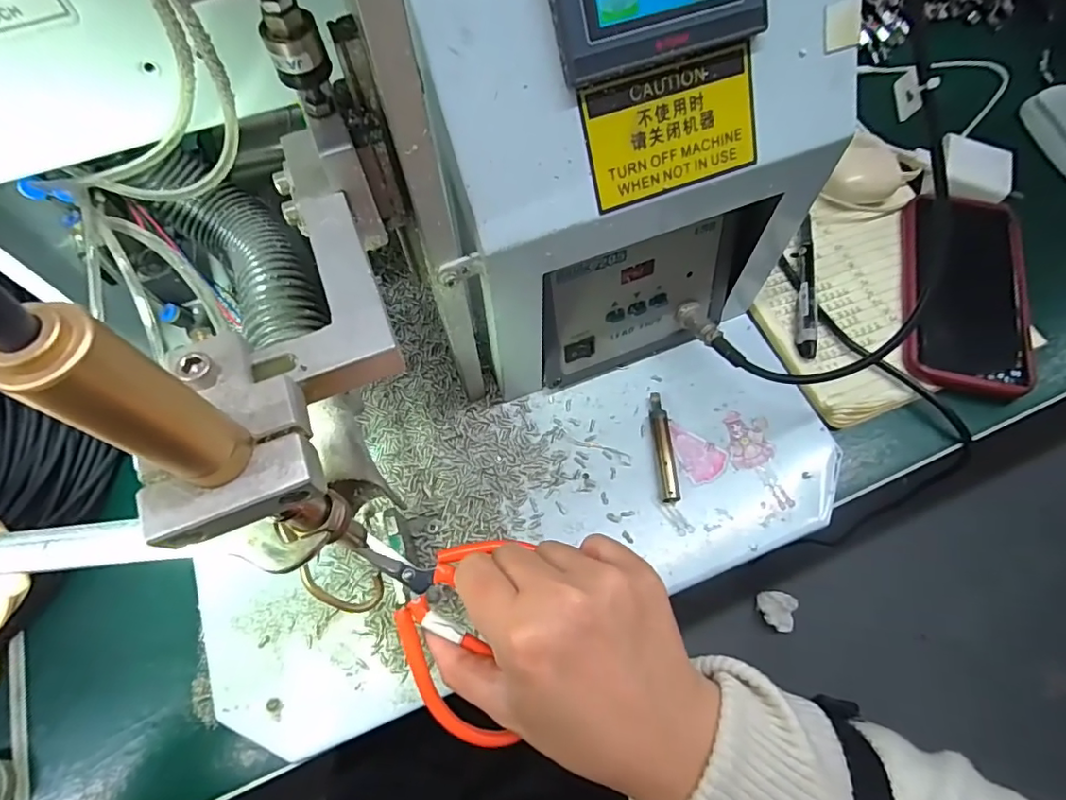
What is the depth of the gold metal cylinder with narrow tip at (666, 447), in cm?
34.4
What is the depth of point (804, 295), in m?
0.39
